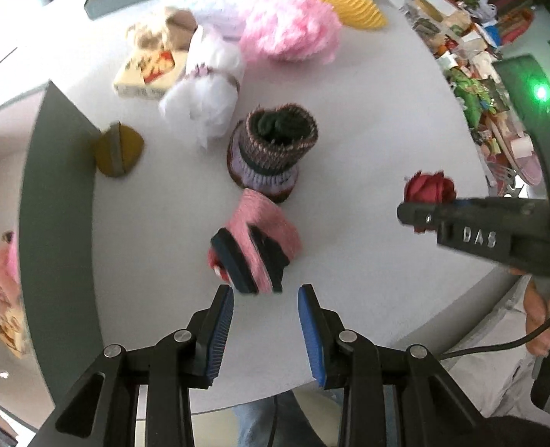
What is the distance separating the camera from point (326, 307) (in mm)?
212

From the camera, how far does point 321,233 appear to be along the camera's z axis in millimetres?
214

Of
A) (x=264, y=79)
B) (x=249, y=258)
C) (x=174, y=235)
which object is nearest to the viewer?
(x=249, y=258)

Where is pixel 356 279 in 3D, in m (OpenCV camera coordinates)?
(0.081, 0.055, 0.220)

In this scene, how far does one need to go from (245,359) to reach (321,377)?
153mm

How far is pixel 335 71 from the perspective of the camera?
23.2 cm

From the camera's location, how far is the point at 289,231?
17.8 cm

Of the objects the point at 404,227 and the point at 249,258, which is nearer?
the point at 249,258

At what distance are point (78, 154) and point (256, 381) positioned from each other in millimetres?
262

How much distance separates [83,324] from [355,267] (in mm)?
255

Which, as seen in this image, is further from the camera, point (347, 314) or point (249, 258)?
point (347, 314)

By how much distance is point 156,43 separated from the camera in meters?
0.15

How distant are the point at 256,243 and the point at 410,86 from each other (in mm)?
321

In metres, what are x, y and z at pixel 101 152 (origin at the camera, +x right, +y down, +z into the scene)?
(-0.156, -0.066, 0.167)

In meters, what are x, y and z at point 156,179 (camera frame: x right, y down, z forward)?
(-0.102, -0.038, 0.184)

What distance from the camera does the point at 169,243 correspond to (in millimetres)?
184

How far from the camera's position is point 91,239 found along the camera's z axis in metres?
0.17

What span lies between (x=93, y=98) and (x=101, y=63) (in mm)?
53

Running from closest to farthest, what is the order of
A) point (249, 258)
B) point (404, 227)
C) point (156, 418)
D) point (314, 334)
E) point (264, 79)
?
point (156, 418) → point (314, 334) → point (249, 258) → point (264, 79) → point (404, 227)

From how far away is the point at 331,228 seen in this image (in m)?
0.22

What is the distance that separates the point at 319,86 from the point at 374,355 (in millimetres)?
250

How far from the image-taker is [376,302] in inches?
8.85

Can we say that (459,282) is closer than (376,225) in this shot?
No
